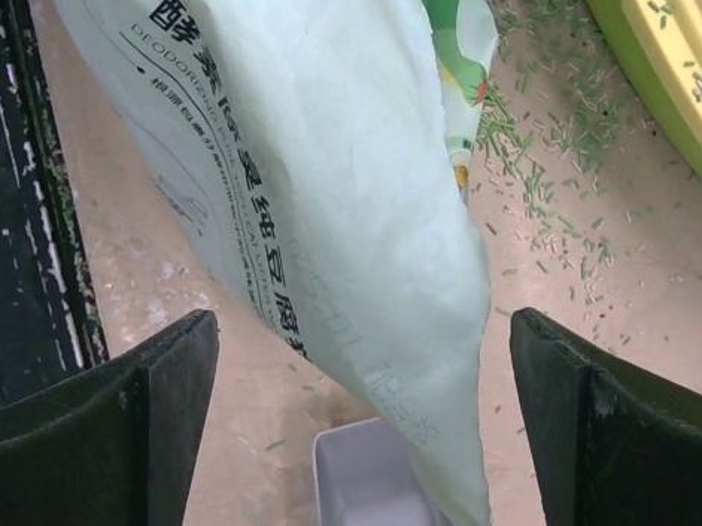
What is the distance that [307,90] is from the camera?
0.12 m

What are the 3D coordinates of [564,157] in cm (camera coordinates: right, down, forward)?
(12.0, -5.9, 32.5)

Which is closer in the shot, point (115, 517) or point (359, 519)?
point (115, 517)

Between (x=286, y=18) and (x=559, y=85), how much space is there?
9.53 inches

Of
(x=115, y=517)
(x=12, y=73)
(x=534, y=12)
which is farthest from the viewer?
(x=534, y=12)

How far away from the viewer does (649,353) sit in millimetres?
344

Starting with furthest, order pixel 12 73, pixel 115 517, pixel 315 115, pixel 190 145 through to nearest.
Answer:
pixel 12 73 > pixel 190 145 > pixel 315 115 > pixel 115 517

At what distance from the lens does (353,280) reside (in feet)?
0.45

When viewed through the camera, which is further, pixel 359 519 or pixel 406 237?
pixel 359 519

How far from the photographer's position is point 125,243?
30.6 cm

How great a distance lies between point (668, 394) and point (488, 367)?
249mm

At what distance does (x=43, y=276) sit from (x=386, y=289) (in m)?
0.23

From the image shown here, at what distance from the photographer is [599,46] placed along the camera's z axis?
1.046ft

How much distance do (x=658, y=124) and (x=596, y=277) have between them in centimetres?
9.4

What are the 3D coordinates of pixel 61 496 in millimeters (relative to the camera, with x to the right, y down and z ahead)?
(-37, 30, 76)

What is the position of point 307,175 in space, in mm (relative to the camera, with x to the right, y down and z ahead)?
(-9, -19, 126)

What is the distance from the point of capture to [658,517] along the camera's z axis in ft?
0.24

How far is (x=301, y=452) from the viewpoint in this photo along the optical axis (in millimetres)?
329

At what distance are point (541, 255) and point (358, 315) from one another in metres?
0.21

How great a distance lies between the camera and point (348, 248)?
13.4 cm

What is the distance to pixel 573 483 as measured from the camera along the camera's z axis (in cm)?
10.5

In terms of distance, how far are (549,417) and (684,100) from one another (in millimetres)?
192

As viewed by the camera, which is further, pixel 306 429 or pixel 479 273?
pixel 306 429
